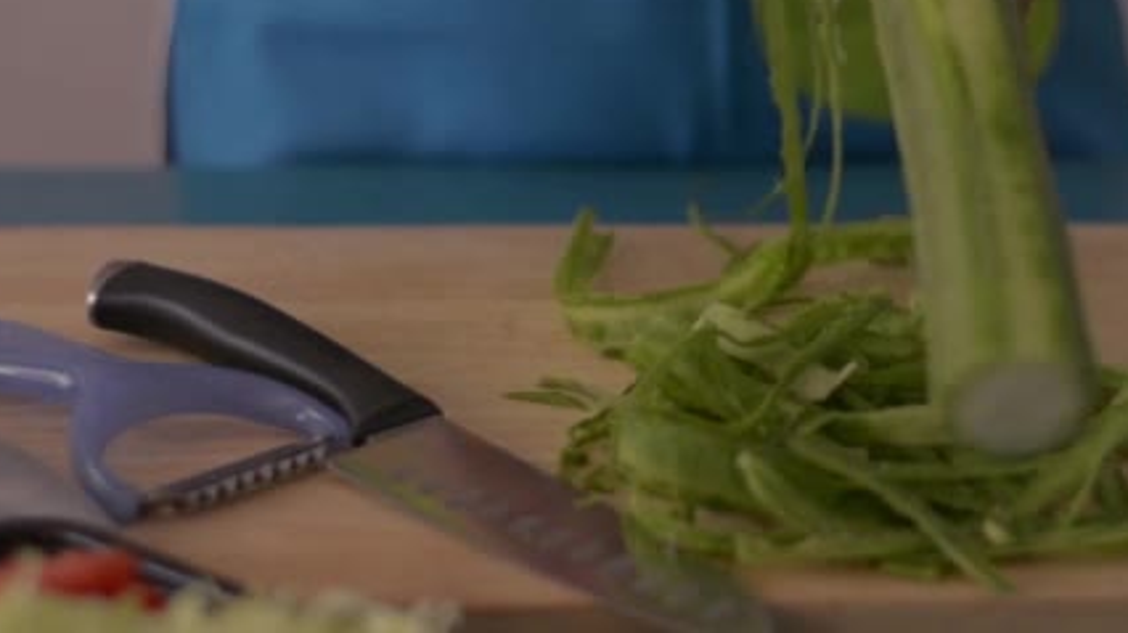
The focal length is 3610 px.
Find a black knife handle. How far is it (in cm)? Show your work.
Location: (250, 340)
Endpoints: (96, 276), (438, 414)
Span in pixels = sqrt((438 - 96)^2 + (414 - 276)^2) = 369 px
True span ≈ 12.7 cm
Distance = focal length * true span / span in pixels = 3610 * 12.7 / 369 = 124.2 cm
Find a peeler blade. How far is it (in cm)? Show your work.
Location: (234, 480)
Endpoints: (139, 512), (332, 448)
Span in pixels = sqrt((332 - 139)^2 + (512 - 448)^2) = 203 px
True span ≈ 6.5 cm
Distance = focal length * true span / span in pixels = 3610 * 6.5 / 203 = 115.6 cm
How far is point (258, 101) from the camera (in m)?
1.687
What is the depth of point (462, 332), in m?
1.325
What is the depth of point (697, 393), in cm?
118.9
